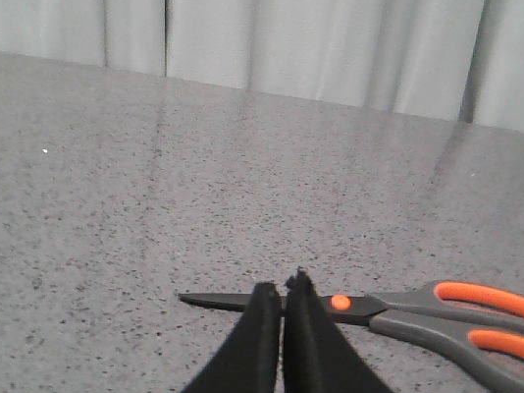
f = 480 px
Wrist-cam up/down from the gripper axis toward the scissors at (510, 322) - Down
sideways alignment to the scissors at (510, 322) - 12.1 cm to the right
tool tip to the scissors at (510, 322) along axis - 11.5 cm
